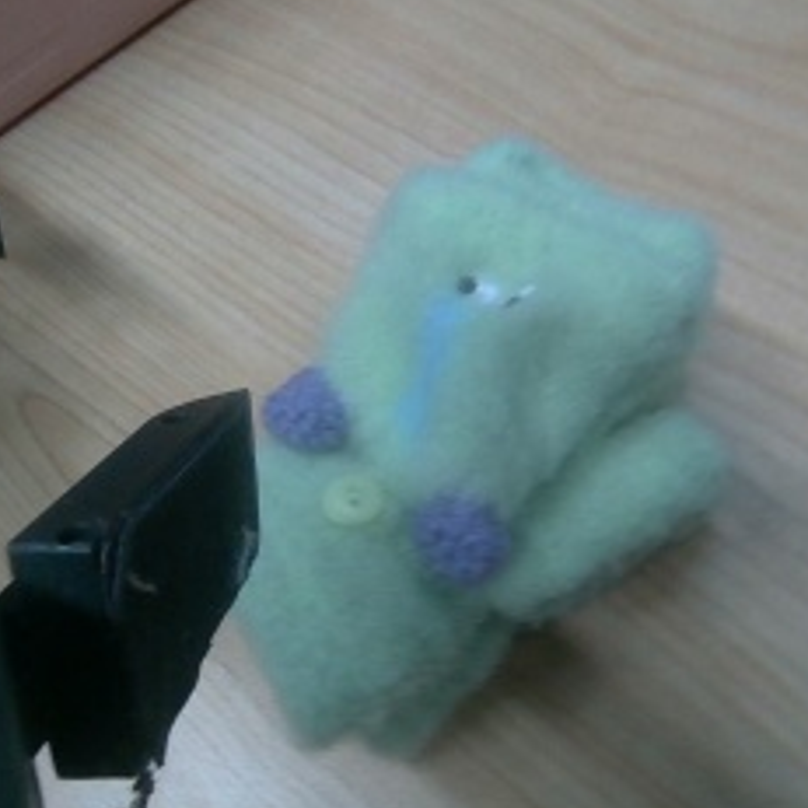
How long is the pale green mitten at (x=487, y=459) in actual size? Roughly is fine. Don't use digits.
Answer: Eleven centimetres
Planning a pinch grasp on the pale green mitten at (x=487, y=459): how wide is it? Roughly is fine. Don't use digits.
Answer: Seven centimetres
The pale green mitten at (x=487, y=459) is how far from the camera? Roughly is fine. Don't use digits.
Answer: Thirteen centimetres
